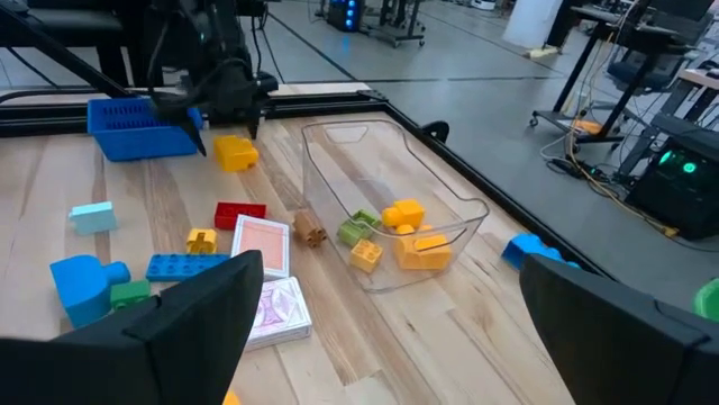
[request] Which side of the yellow brick at (x=365, y=253), left or right as the camera sees it, would you poke so that it slides closer to the green brick at (x=128, y=293)?
[reply] right
[request] Which edge of the image, left or right, should be trimmed inward to remove the green brick at (x=128, y=293) while keeping the yellow brick at (x=365, y=253)?
[reply] left
